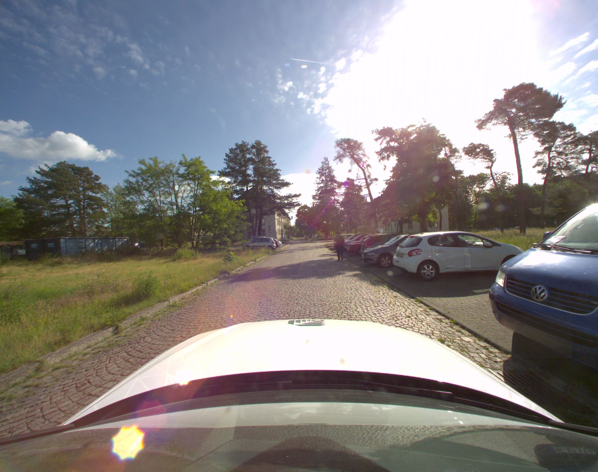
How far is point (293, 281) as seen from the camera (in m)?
7.48

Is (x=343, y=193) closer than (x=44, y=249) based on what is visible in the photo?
No

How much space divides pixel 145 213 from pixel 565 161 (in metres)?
68.3

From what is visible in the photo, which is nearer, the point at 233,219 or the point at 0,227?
the point at 233,219

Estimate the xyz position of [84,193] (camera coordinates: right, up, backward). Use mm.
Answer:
(-51165, 9605, -52291)

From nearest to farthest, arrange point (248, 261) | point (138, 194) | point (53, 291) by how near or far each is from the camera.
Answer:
point (53, 291), point (248, 261), point (138, 194)

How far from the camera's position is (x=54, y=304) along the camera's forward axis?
506 centimetres

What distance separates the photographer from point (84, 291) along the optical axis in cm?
559

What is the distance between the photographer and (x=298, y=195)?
4517cm

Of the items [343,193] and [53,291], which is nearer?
[53,291]

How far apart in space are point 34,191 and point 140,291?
59353 mm

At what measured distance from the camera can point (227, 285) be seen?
7341 mm

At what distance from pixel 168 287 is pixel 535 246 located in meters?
8.02

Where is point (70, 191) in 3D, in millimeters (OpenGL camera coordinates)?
(-56280, 10250, -54182)

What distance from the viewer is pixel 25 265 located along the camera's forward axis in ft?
43.0

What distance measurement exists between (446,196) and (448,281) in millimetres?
36212

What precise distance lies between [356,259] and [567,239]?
10700 mm

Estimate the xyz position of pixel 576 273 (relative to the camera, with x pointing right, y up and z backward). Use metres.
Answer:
(2.71, -0.38, -2.22)

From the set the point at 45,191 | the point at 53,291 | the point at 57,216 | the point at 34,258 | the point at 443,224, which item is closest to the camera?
the point at 53,291

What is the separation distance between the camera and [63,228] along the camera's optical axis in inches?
1643

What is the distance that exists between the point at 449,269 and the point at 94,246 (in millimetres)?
25551

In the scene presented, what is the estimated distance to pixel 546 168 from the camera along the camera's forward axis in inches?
1738

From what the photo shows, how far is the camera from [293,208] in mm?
43629
